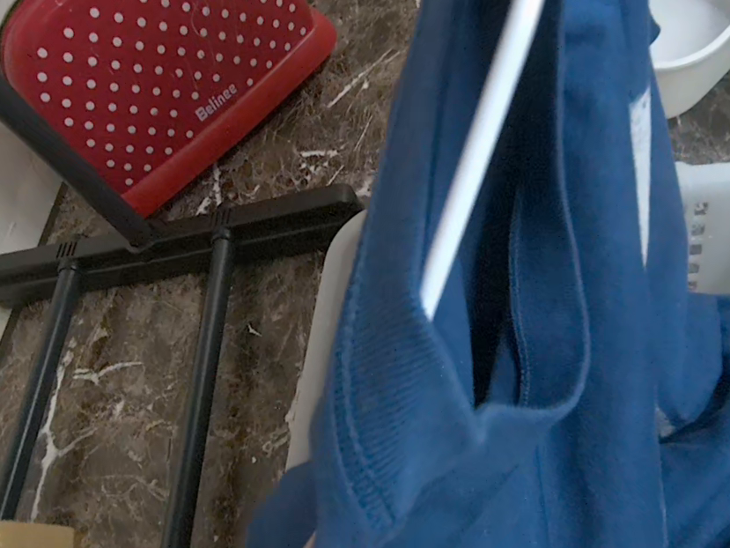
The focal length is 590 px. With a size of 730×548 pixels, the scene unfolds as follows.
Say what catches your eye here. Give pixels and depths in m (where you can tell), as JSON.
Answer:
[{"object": "red toaster", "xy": [157, 38], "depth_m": 0.507}, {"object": "white hanger", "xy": [505, 47]}]

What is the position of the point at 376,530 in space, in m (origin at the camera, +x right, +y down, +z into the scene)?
(0.002, 0.040, 0.095)

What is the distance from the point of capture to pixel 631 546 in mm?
193

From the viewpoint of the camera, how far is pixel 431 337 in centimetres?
8.5

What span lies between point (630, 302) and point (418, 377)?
0.13 m

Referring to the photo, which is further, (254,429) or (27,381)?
(27,381)

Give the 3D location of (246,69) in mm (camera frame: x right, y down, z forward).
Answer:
(-106, -174, 564)

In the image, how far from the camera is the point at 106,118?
518mm

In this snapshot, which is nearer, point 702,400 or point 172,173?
point 702,400

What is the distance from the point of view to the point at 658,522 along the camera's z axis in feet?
0.65

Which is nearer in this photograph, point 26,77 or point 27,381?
point 26,77

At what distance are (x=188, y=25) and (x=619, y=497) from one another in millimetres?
476

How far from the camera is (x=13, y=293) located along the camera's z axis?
0.59 metres

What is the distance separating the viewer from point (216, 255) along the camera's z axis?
0.50 m

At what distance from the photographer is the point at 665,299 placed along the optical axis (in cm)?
23.7

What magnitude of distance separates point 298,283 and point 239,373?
0.275ft

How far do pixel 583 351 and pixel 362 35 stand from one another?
0.52 m

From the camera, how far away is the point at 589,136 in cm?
18.2
